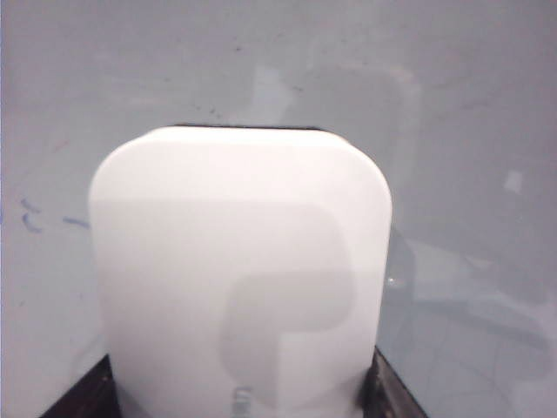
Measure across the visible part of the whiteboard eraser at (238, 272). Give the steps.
Physical size ≈ 5.3 cm
Edges: (98, 272), (384, 272)
Apparent size = 384 - 98 = 286 px
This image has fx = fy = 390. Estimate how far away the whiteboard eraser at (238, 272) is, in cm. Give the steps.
Depth = focal length × physical size / apparent size = 390 × 5.3 / 286 = 7.2 cm
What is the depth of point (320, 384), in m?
0.08
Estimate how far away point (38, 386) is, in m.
0.24
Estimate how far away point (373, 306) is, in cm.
7.8
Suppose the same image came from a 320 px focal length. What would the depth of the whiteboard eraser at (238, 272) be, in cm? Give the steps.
Depth = focal length × physical size / apparent size = 320 × 5.3 / 286 = 5.9 cm
